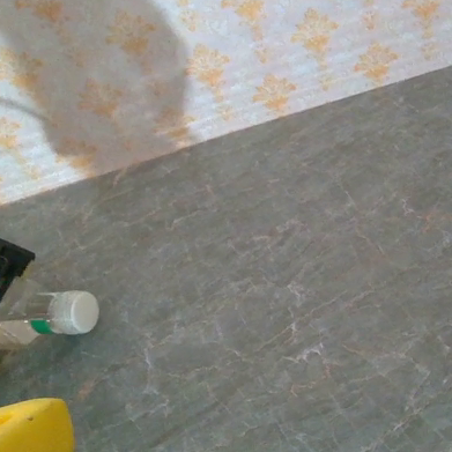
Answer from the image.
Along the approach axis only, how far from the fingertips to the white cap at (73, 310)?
279 mm

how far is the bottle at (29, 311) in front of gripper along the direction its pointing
292 mm

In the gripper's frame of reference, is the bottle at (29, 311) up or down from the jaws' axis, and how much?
Down by 169 mm

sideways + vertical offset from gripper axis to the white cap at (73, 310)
Left by 204 mm, then down by 159 mm

